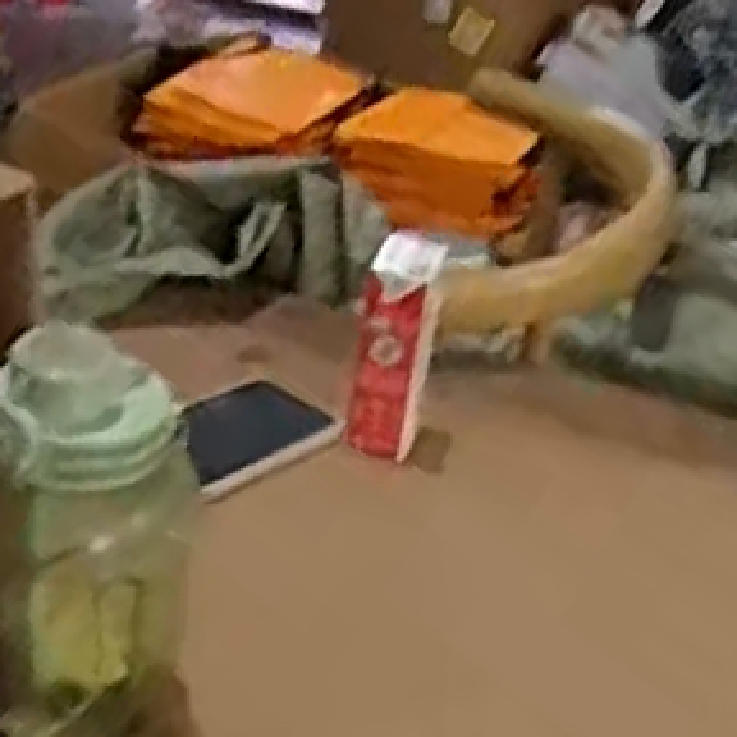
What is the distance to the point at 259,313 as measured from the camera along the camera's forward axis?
3.810ft

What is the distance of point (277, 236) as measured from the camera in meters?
1.179

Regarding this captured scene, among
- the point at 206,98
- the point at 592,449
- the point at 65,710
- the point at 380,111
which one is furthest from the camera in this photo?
the point at 206,98

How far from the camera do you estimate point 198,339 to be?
1.088 metres

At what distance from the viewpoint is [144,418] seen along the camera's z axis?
62.5cm

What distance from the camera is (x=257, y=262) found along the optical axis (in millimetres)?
1166

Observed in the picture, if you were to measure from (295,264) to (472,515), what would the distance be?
348 millimetres

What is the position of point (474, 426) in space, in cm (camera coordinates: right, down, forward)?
(7.1, 3.8, 101.8)

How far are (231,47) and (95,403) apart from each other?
222.5 cm

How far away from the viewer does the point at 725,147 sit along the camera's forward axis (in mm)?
2876

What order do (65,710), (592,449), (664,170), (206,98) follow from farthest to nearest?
1. (206,98)
2. (664,170)
3. (592,449)
4. (65,710)

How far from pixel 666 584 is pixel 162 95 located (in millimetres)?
1977

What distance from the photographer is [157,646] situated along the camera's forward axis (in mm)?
700

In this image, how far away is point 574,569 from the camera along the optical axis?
35.07 inches

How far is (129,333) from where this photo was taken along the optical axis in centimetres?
104.2

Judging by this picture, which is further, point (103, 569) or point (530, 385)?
point (530, 385)

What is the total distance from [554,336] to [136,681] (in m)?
0.556

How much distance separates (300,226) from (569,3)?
1848mm

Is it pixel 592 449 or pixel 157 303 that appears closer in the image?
pixel 592 449

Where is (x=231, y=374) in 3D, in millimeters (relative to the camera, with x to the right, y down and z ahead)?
(-95, 4, 1067)

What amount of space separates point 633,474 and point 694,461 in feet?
0.186

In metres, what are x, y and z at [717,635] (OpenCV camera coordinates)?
(0.198, 0.151, 0.864)

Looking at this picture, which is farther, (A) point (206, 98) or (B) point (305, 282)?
(A) point (206, 98)
